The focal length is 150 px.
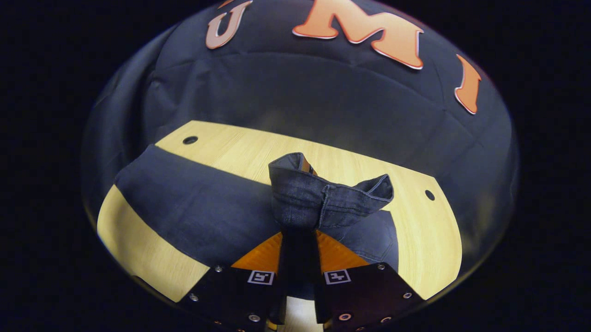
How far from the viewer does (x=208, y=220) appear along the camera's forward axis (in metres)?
0.196

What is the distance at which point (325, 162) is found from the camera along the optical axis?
0.415 meters

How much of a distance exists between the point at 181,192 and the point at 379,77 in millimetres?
547

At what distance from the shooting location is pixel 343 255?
9.1cm

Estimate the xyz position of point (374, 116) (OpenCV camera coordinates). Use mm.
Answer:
(223, -173, 359)

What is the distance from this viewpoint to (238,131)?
479 millimetres

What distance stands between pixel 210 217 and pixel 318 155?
1.112ft

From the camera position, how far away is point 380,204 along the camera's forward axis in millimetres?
127

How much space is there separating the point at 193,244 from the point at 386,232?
1.068 feet

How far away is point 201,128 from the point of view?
0.467 meters

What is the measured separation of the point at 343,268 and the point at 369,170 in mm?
398

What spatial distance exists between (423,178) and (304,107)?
56.1cm

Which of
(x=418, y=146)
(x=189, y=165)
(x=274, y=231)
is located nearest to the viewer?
(x=274, y=231)

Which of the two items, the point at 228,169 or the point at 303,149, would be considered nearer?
the point at 228,169

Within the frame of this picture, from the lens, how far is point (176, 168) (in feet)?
0.894

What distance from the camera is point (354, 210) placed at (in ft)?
0.437

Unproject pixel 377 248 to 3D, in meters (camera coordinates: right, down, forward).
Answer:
(0.131, 0.144, 0.182)

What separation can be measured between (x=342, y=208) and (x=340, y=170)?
276mm

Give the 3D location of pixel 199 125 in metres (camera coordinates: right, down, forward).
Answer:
(-0.396, -0.205, 0.487)

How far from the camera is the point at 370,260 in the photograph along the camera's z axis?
0.163m

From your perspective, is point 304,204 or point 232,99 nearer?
point 304,204

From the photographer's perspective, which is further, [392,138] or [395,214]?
[392,138]

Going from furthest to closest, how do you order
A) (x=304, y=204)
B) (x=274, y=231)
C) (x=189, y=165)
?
(x=189, y=165)
(x=274, y=231)
(x=304, y=204)
